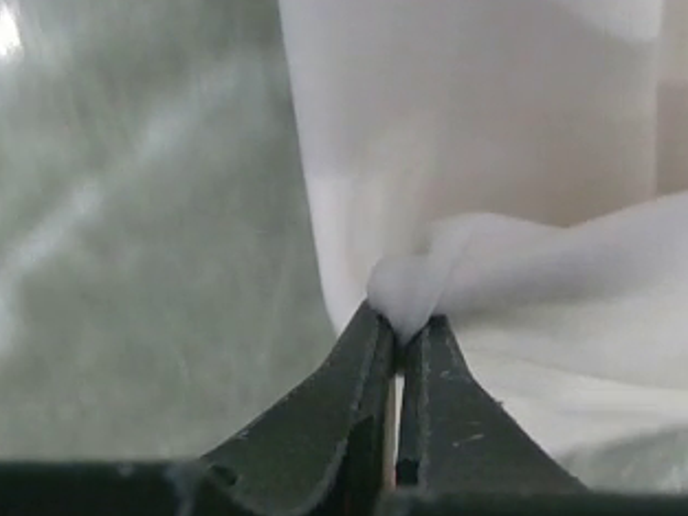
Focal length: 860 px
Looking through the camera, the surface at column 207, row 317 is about 21 cm away.
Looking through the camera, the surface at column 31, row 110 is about 17 cm away.
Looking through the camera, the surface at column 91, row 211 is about 19 cm away.
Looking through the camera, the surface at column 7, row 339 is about 20 cm away.
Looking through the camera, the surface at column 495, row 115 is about 19 cm away.
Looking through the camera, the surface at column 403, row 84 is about 18 cm away.
